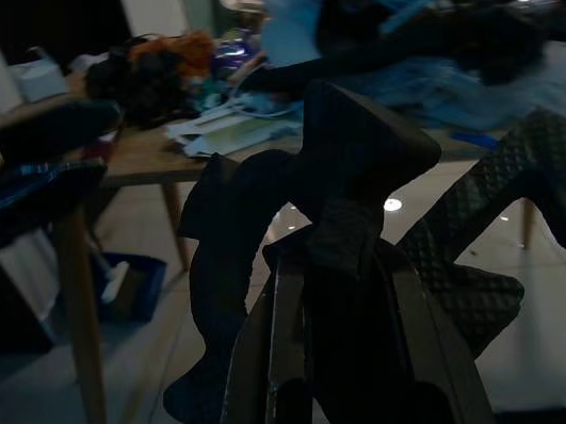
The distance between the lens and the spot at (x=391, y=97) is 18.3 inches.
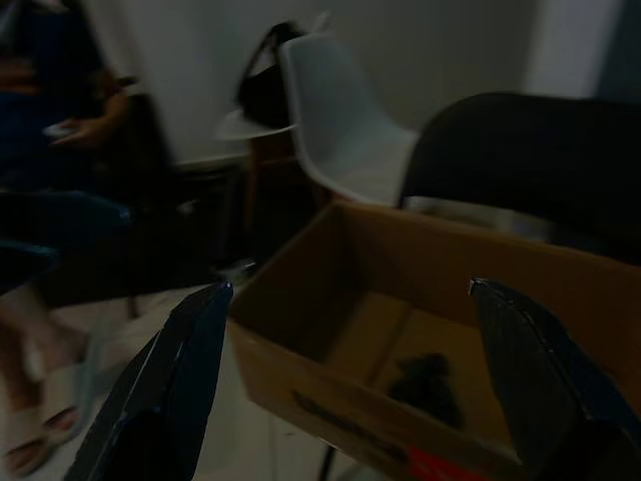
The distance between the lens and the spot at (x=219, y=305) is 4.0 inches.
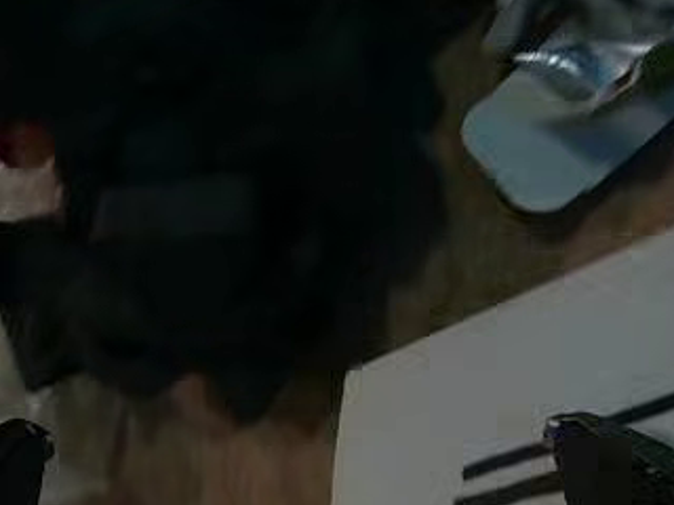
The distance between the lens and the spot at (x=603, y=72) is 5.8 inches.
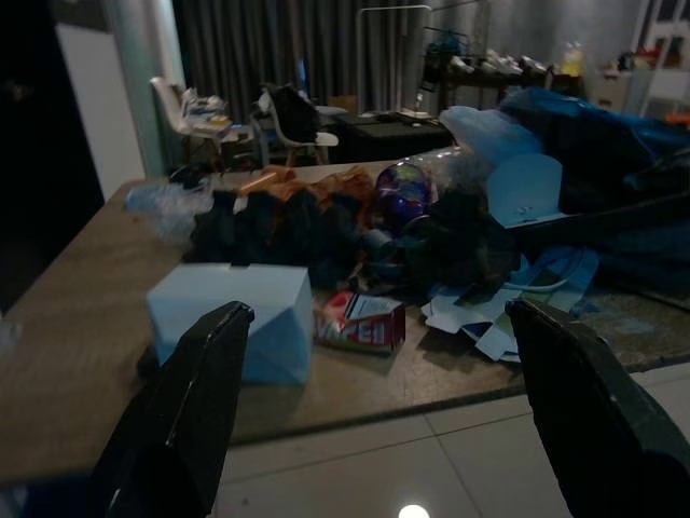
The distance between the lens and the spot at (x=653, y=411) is 2.7 inches.
